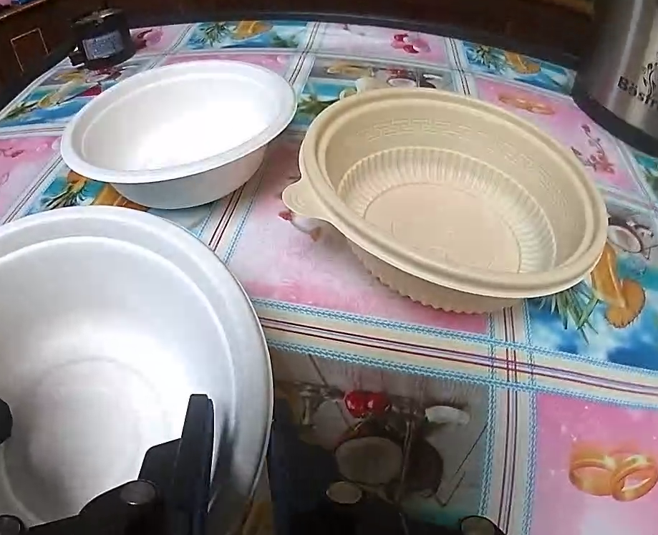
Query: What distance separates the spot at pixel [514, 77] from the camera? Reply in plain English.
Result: Close to 15 inches.
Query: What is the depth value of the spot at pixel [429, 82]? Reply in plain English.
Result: Depth: 14 inches.
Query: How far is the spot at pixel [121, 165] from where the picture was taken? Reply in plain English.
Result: I'd estimate 9 inches.
